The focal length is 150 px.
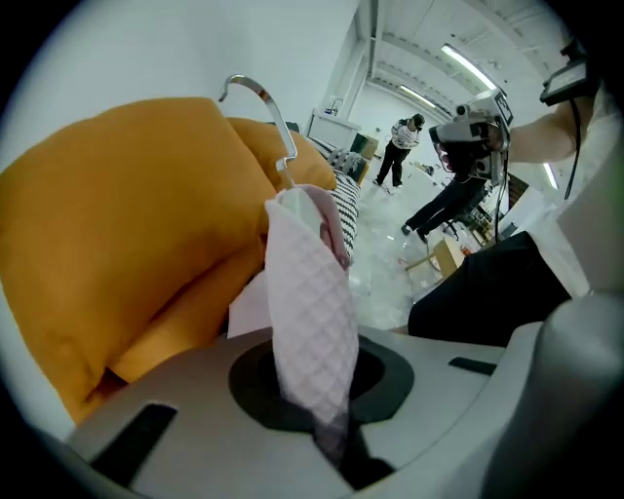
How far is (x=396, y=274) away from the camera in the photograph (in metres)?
1.124

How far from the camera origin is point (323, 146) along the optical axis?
3.274 feet

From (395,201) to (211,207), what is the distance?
273.9 cm

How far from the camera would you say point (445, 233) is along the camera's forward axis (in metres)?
2.376

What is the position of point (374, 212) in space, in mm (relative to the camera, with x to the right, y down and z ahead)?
(760, -446, 1708)

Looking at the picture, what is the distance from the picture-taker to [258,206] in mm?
238

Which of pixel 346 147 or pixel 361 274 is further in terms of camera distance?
pixel 346 147

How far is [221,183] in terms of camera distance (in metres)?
0.190

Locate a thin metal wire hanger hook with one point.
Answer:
(264, 98)

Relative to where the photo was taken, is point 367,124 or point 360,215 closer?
point 360,215

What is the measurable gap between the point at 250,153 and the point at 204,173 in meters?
0.120

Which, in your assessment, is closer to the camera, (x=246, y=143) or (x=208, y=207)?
(x=208, y=207)

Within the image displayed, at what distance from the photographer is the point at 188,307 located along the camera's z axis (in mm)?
193

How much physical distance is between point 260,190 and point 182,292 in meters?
0.219

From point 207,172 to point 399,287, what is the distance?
1.280 metres

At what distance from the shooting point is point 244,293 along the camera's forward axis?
0.272m

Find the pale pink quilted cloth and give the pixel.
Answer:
(312, 313)

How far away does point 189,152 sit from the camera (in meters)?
0.160

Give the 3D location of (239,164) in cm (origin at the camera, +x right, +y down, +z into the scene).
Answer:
(-12.7, -14.7, 21.8)
